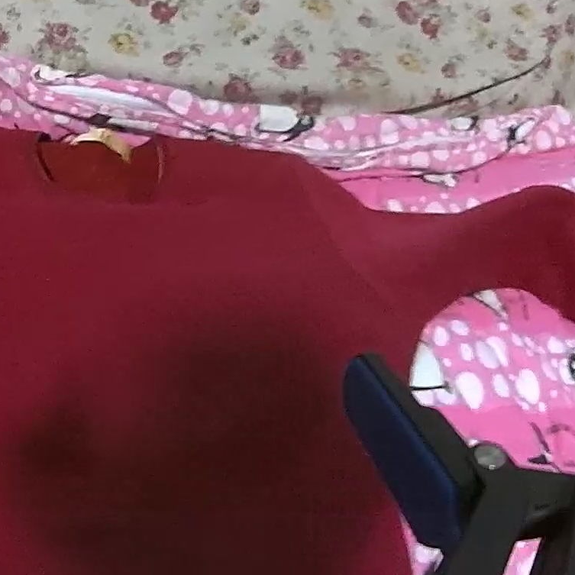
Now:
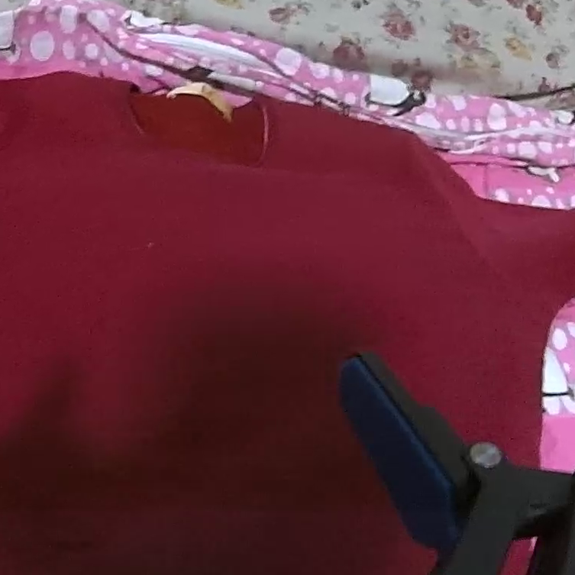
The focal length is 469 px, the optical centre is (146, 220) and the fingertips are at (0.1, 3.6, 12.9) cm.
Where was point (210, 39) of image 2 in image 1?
[108, 88]
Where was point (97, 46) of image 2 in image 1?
[11, 100]
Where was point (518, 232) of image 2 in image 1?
[396, 241]
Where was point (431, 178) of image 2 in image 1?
[311, 197]
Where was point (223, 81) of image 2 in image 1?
[122, 125]
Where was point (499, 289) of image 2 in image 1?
[371, 295]
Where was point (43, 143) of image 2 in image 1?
out of view
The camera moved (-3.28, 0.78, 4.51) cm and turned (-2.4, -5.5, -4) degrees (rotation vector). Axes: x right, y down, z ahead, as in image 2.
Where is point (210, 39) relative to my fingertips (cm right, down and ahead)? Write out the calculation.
Same point in image 1: (108, 88)
Lens distortion: too large to triangulate
Estimated depth: about 31.2 cm
Right of the camera: about 4.6 cm
Down from the camera: about -12.8 cm
Offset = (right, down, depth) - fingertips = (4.6, -12.8, 31.2) - (0.1, 3.6, 12.9) = (4.5, -16.4, 18.3) cm
Between the fingers? no
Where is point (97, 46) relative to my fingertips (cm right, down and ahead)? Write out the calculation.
Same point in image 1: (11, 100)
Lens distortion: too large to triangulate
Estimated depth: about 33.3 cm
Right of the camera: about -3.6 cm
Down from the camera: about -13.0 cm
Offset = (right, down, depth) - fingertips = (-3.6, -13.0, 33.3) - (0.1, 3.6, 12.9) = (-3.7, -16.6, 20.4) cm
Between the fingers? no
